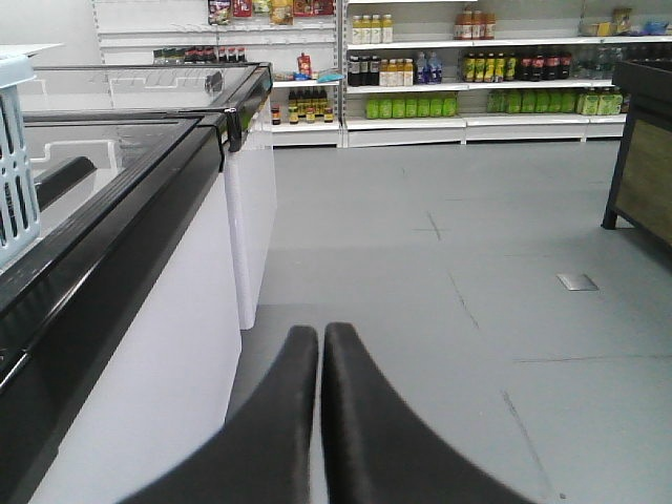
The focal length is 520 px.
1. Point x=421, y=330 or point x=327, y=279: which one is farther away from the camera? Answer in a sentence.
In terms of distance to the camera, between point x=421, y=330 and point x=327, y=279 the larger belongs to point x=327, y=279.
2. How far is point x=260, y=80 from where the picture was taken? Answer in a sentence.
The image puts point x=260, y=80 at a depth of 1.41 metres.
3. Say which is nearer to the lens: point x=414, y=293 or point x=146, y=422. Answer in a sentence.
Of point x=414, y=293 and point x=146, y=422, the shallower in depth is point x=146, y=422.
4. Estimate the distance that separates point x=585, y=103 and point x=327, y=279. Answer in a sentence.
The segment joining point x=585, y=103 and point x=327, y=279 has a length of 2.83 metres.
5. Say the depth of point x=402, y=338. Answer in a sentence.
Point x=402, y=338 appears at a camera distance of 1.68 metres.
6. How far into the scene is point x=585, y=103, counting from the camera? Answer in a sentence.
Point x=585, y=103 is at a depth of 3.82 metres.
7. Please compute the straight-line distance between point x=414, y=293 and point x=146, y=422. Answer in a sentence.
The straight-line distance between point x=414, y=293 and point x=146, y=422 is 1.50 metres.
